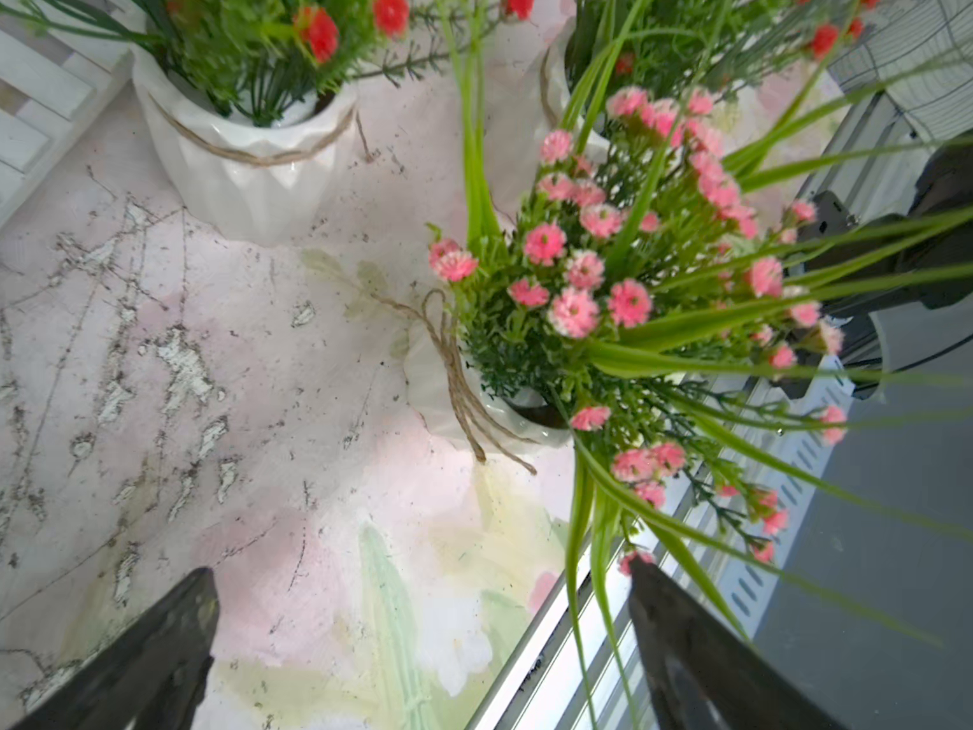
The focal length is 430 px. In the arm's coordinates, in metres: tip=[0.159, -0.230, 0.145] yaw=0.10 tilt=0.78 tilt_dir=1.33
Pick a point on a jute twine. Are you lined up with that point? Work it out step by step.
Jute twine: pixel (473, 415)
Going straight down, the gripper lands at: (344, 522)
Gap right in the picture ≈ 0.042 m
Gap up in the picture ≈ 0.044 m
Picture right, in the arm's axes = (cos(yaw), sin(yaw)) = (cos(0.10), sin(0.10)) = (0.995, 0.100)
Picture up, in the arm's axes = (-sin(yaw), cos(yaw)) = (-0.100, 0.995)
Move = gap right × picture right + gap up × picture up = 0.042 × (0.995, 0.100) + 0.044 × (-0.100, 0.995) = (0.037, 0.048) m
New position = tip + move = (0.159, -0.230) + (0.037, 0.048) = (0.196, -0.182) m
Distance to move = √(0.037² + 0.048²) = 0.061 m
Lined up (within 0.02 m)? 0.061 ≥ 0.02, so no
